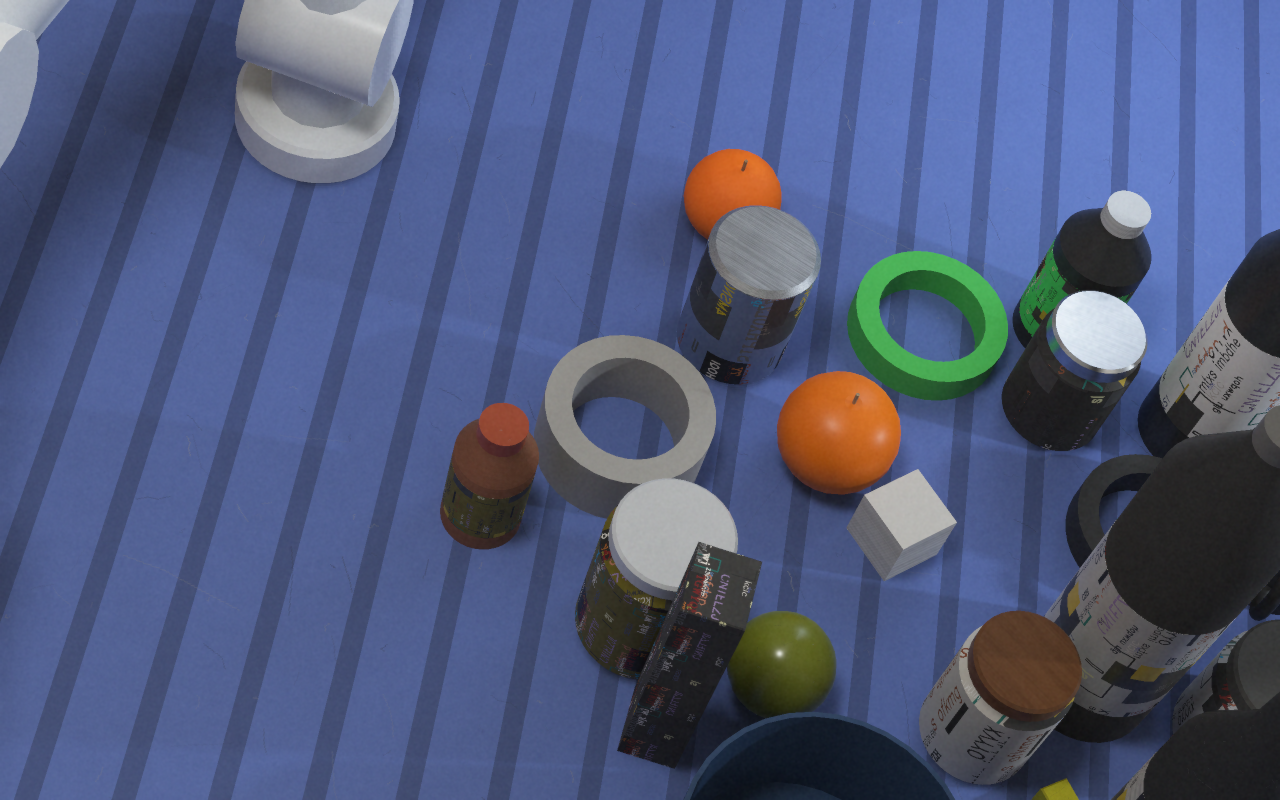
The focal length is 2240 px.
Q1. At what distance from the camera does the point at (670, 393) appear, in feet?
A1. 4.8

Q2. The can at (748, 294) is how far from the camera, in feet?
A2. 4.6

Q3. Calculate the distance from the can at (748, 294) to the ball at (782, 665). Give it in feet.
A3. 0.8

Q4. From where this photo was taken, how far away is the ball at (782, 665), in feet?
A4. 4.4

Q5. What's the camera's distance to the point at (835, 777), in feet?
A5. 4.4

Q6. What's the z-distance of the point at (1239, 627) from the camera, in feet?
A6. 4.8

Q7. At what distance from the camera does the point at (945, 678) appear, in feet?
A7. 4.4

